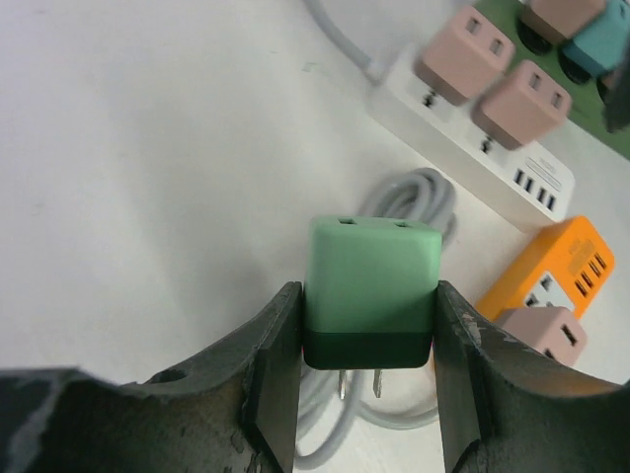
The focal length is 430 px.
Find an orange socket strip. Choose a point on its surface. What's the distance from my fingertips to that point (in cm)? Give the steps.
Where the fingertips would meet: pixel (370, 290), depth ~ 14.9 cm
Orange socket strip: pixel (556, 275), depth ~ 28.5 cm
Ahead = object depth - fingertip depth = 28.5 - 14.9 = 13.6 cm
Right of the fingertips ~ 12.2 cm
Down from the fingertips ~ 0.7 cm
Total distance = sqrt(ahead**2 + right**2 + down**2) = sqrt(13.6**2 + 12.2**2 + 0.7**2) = 18.3 cm
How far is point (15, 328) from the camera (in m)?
0.183
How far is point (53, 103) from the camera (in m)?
0.208
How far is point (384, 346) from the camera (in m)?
0.130
